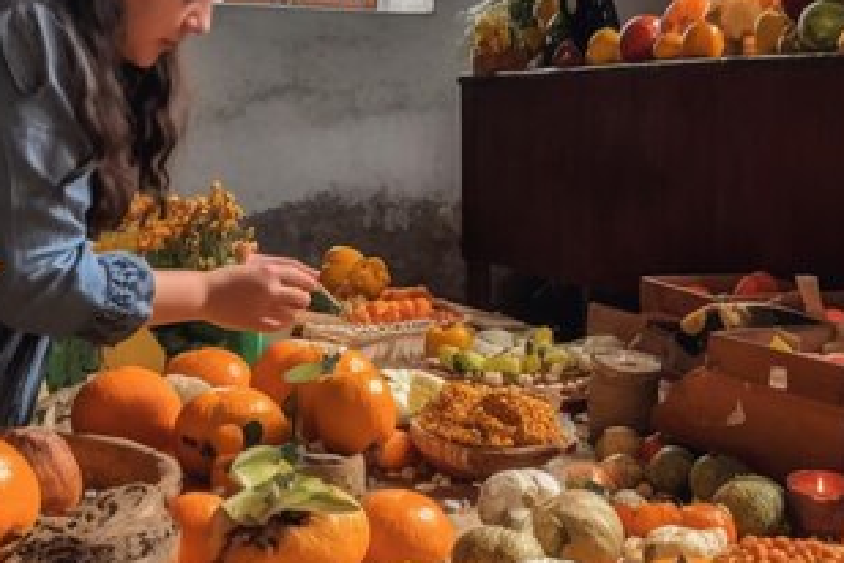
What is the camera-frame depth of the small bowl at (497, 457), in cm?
210.9
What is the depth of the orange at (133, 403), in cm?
207.6
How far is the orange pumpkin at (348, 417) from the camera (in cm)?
201.8
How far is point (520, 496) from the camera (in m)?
1.88
